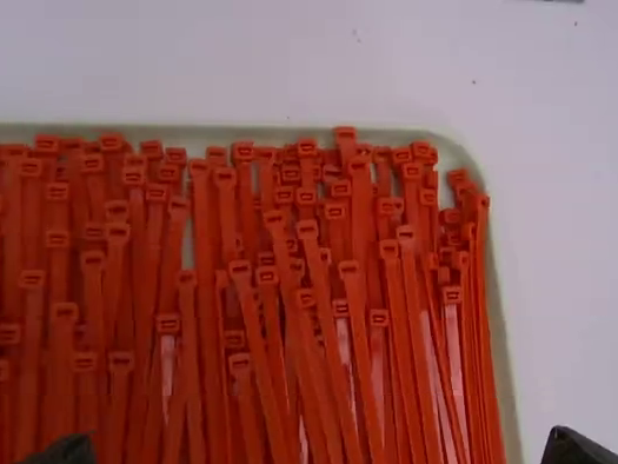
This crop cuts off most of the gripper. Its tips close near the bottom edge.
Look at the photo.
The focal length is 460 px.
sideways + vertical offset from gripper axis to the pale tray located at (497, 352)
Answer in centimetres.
Right: 8.4 centimetres, then down: 5.1 centimetres
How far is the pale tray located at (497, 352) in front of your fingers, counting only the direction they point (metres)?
0.112 metres
